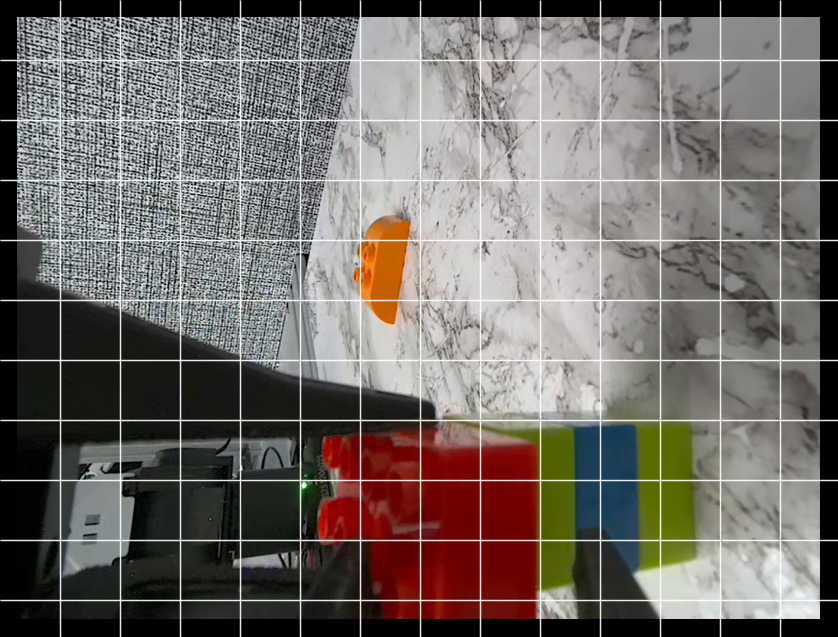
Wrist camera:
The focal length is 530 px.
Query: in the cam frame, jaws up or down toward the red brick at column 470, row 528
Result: The gripper should go up.
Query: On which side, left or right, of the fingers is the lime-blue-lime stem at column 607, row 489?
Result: Right, that's it.
